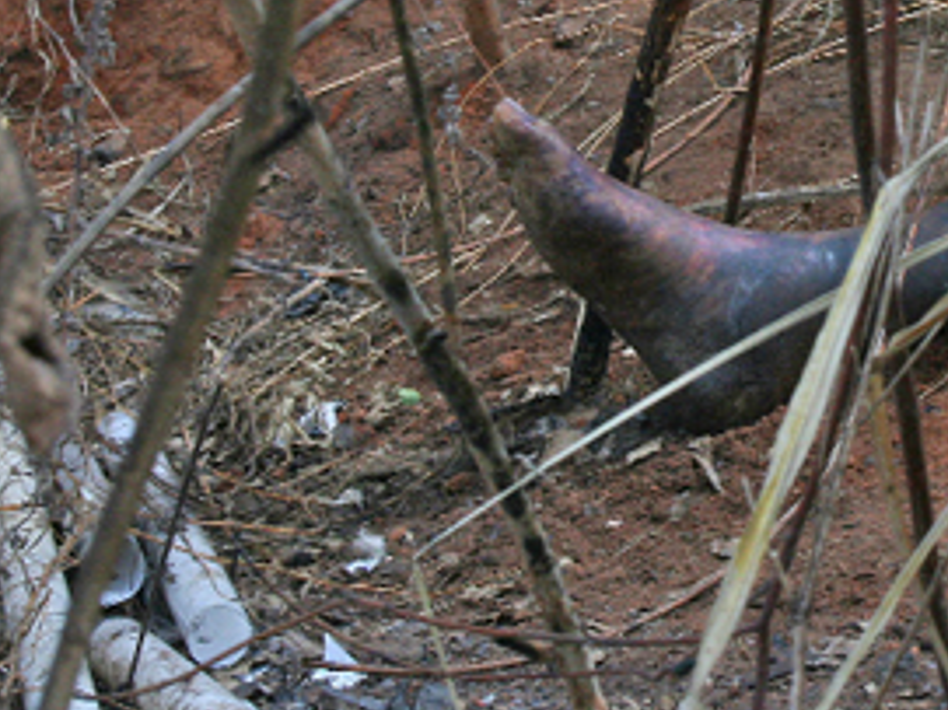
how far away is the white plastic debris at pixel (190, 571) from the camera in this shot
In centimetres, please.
164.8 centimetres.

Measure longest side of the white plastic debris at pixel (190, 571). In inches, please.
7.0 inches.

